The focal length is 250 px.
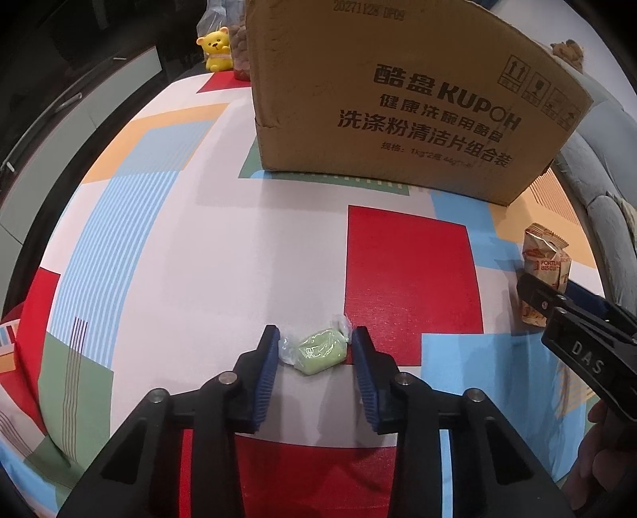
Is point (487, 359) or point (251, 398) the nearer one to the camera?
point (251, 398)

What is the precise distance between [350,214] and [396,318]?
76 millimetres

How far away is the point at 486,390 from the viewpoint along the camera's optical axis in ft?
0.379

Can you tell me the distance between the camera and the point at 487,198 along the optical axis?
17.6 cm

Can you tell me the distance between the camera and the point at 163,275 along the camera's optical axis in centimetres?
14.0

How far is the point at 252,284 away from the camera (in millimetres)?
140

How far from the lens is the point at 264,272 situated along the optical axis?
0.472 ft

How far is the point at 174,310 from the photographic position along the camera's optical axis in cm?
13.1

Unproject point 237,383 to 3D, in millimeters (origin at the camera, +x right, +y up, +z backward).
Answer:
(-27, -39, -75)

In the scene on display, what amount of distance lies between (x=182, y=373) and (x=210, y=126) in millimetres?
233

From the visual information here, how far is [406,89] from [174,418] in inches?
7.23

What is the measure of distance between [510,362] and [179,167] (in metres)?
0.310

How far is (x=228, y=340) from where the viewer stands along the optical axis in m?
0.126

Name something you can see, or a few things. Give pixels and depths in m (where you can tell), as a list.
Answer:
- packet [541,254]
- cardboard box [397,99]: 0.109 m
- green candy [321,350]: 0.119 m
- patterned tablecloth [199,238]: 0.152 m
- yellow bear toy [216,49]

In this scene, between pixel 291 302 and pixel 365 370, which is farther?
pixel 291 302

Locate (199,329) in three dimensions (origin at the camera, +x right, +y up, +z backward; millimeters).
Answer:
(-67, -34, -127)

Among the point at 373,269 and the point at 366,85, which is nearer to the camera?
the point at 366,85

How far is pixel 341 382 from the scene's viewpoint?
120mm
